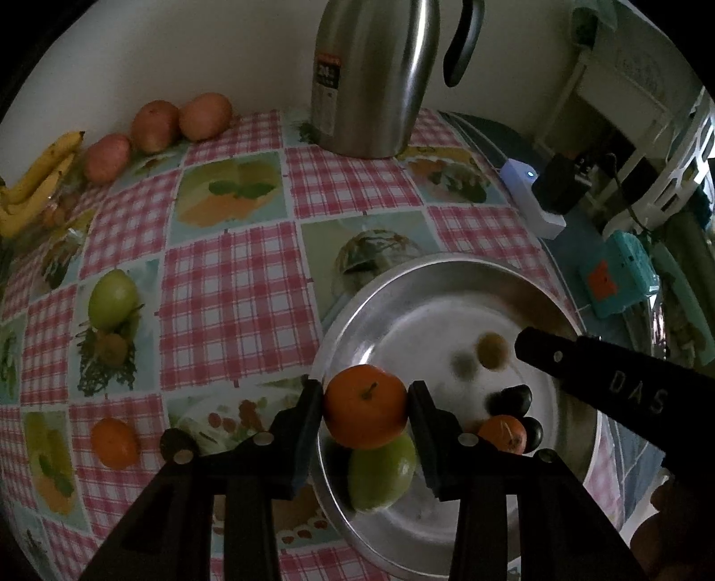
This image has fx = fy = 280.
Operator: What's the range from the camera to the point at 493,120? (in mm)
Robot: Maybe 400 mm.
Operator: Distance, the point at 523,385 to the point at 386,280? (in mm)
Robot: I get 127 mm.
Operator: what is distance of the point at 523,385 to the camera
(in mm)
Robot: 172 mm.
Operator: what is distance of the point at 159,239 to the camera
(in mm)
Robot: 195 mm, roughly.
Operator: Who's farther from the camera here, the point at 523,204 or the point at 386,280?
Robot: The point at 523,204 is more distant.
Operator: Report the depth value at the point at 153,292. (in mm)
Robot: Roughly 177 mm.
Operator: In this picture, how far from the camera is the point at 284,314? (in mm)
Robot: Depth: 188 mm.
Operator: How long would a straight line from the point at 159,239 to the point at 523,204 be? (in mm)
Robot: About 395 mm, straight-line.
